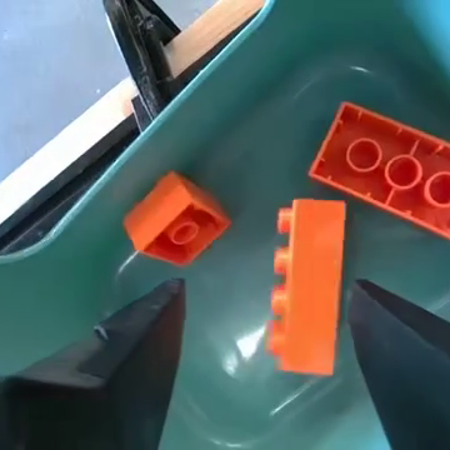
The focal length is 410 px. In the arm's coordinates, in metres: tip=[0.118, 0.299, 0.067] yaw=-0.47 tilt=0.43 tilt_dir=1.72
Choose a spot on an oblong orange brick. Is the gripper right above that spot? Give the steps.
Oblong orange brick: pixel (310, 286)
Where the gripper would land: (296, 278)
Offset right in the picture ≈ 0.006 m
Offset up in the picture ≈ -0.003 m
Picture right, in the arm's axes = (cos(yaw), sin(yaw)) = (cos(-0.47), sin(-0.47)) = (0.892, -0.453)
Picture up, in the arm's axes = (-sin(yaw), cos(yaw)) = (0.453, 0.892)
Move = offset right × picture right + offset up × picture up = 0.006 × (0.892, -0.453) + (-0.003) × (0.453, 0.892) = (0.004, -0.005) m
Target = tip + move = (0.118, 0.299) + (0.004, -0.005) = (0.122, 0.294) m
Distance to move = √(0.004² + (-0.005)²) = 0.006 m
Lined up (within 0.02 m)? 0.006 < 0.02, so yes
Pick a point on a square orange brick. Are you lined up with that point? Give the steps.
Square orange brick: pixel (176, 219)
Where the gripper would land: (296, 278)
Offset right in the picture ≈ -0.052 m
Offset up in the picture ≈ 0.023 m
Picture right, in the arm's axes = (cos(yaw), sin(yaw)) = (cos(-0.47), sin(-0.47)) = (0.892, -0.453)
Picture up, in the arm's axes = (-sin(yaw), cos(yaw)) = (0.453, 0.892)
Move = offset right × picture right + offset up × picture up = -0.052 × (0.892, -0.453) + 0.023 × (0.453, 0.892) = (-0.036, 0.044) m
Target = tip + move = (0.118, 0.299) + (-0.036, 0.044) = (0.082, 0.343) m
Distance to move = √((-0.036)² + 0.044²) = 0.057 m
Lined up (within 0.02 m)? 0.057 ≥ 0.02, so no
